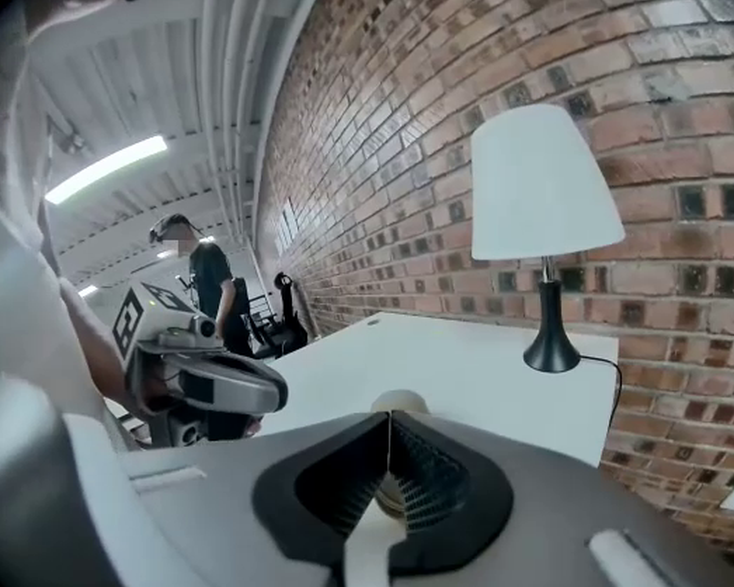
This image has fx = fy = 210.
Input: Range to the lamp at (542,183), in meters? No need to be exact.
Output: 0.17 meters
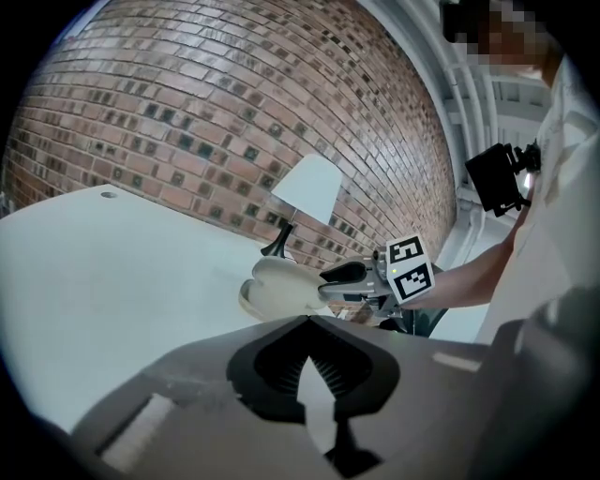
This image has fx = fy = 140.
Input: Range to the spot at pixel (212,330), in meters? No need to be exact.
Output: 0.16 meters
